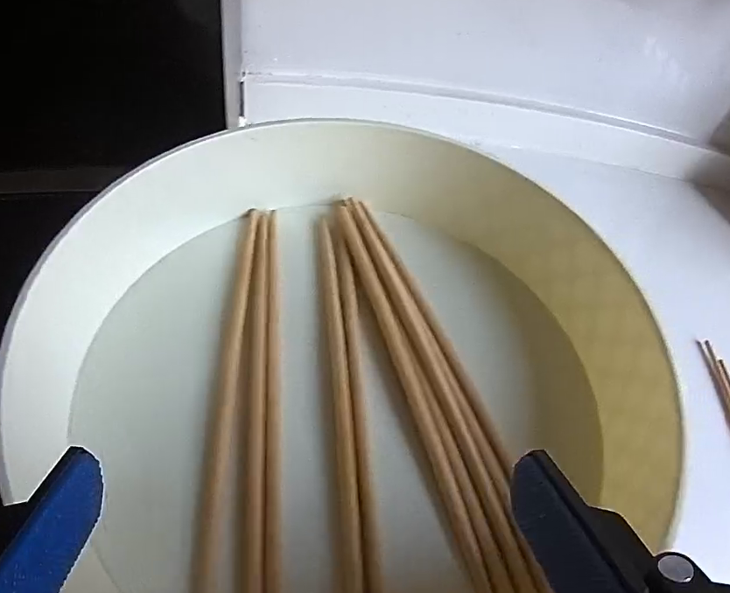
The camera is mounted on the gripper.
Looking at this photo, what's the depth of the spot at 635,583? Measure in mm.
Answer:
Roughly 66 millimeters from the viewpoint.
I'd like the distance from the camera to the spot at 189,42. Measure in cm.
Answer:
Roughly 27.5 centimeters from the viewpoint.
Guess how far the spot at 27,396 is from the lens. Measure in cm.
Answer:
The spot at 27,396 sits about 18.0 centimeters away.
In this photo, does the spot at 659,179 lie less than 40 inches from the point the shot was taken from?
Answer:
yep
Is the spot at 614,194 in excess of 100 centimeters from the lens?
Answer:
nope
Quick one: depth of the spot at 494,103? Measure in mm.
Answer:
406 millimeters, roughly.
